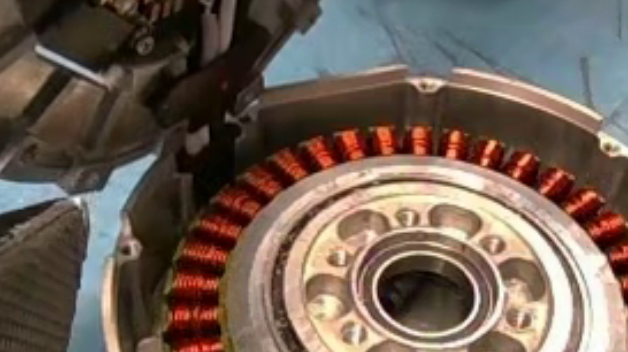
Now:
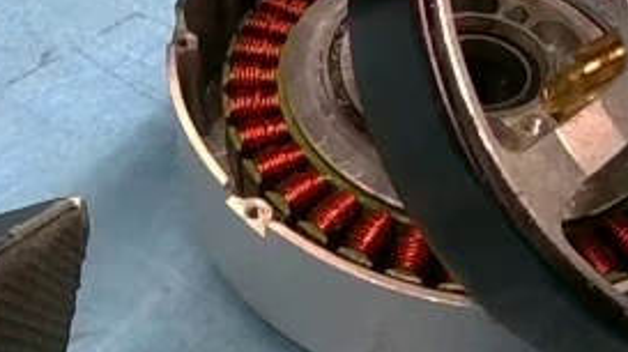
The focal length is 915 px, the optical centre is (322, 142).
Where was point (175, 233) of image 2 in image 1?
out of view
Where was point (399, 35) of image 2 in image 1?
moved
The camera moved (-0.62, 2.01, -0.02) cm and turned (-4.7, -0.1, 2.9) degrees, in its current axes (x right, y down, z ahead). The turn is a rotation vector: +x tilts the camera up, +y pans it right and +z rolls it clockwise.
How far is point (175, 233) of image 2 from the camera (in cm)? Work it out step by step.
Match in image 1: out of view, so can't triangulate
Estimated depth ≈ 14.3 cm
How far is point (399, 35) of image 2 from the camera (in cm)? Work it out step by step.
Match in image 1: it moved, so can't triangulate
Estimated depth ≈ 9.4 cm
